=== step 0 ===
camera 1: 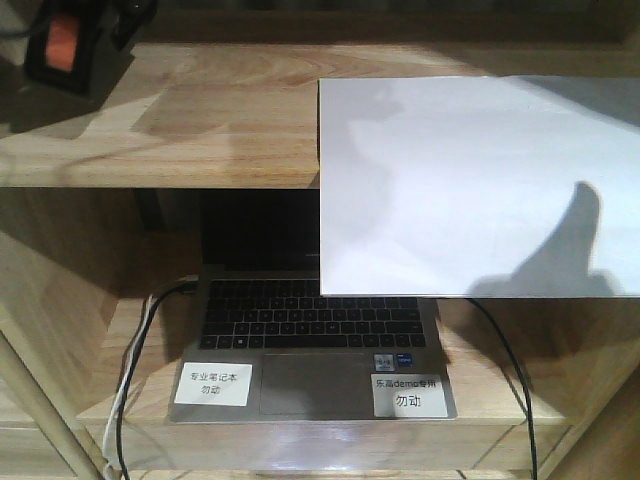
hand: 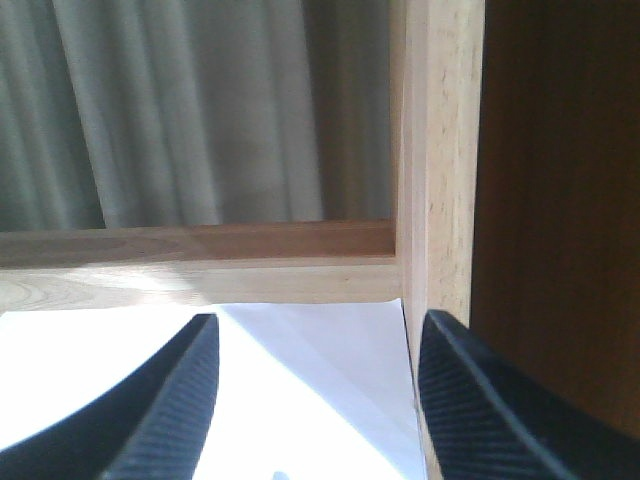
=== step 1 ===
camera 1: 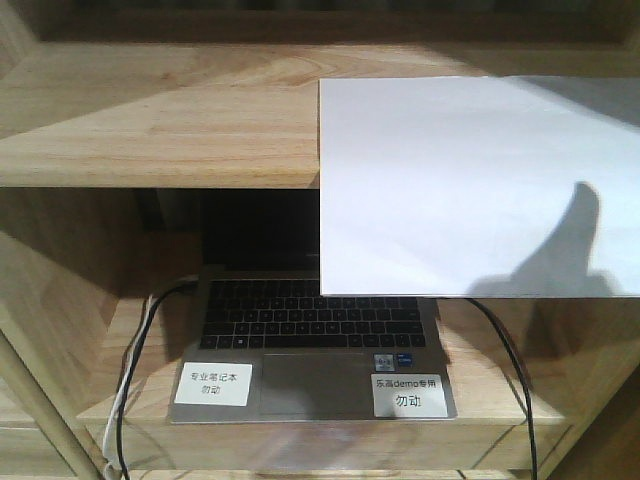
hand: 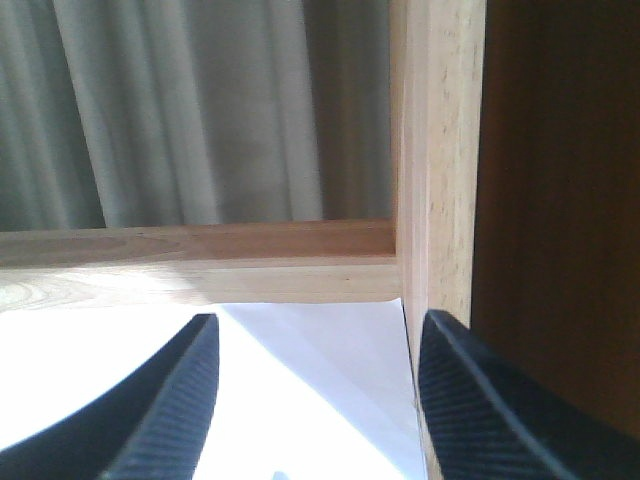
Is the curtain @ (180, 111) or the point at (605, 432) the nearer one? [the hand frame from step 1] the point at (605, 432)
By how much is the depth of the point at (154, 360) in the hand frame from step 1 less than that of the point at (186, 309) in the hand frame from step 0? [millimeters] 299 mm
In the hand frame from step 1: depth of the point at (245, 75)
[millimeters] 572 mm
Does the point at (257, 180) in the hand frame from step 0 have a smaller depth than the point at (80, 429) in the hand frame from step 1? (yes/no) no
